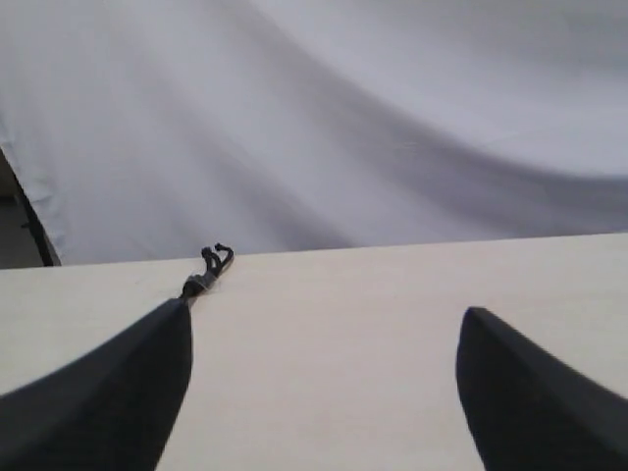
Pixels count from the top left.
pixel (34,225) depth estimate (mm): 1051
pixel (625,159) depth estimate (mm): 807
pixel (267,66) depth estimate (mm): 842
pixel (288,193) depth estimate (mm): 941
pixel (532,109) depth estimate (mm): 817
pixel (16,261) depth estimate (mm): 1281
